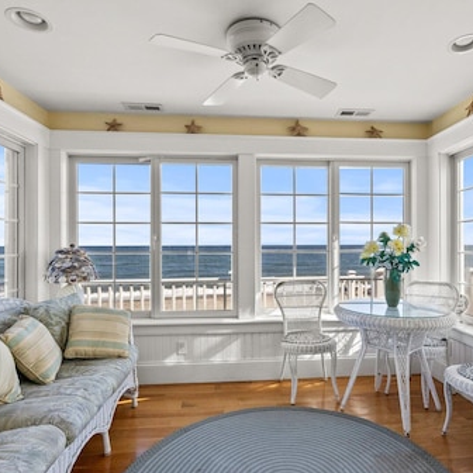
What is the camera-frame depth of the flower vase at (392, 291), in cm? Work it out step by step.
Edge pixels: (392, 269), (392, 308)
Actual span parallel to the image plane: about 28.7 cm
Span in pixels = 308 - 269 = 39 px
Focal length: about 390 px
Distance = focal length * actual span / span in pixels = 390 * 28.7 / 39 = 287.0 cm
